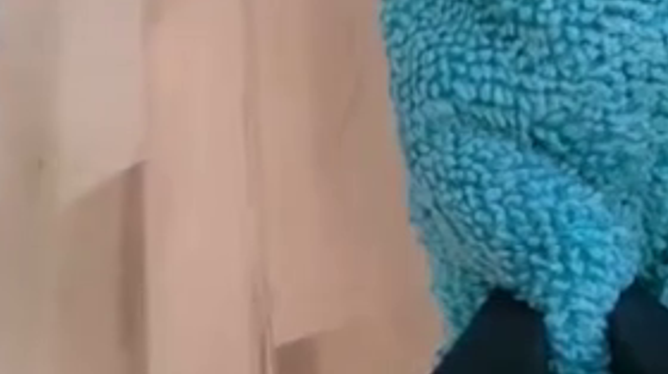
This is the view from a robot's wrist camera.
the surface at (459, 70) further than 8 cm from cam Yes
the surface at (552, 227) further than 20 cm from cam No
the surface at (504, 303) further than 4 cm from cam Yes
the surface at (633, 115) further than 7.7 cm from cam Yes
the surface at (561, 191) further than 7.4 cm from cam Yes
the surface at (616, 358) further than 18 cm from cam No
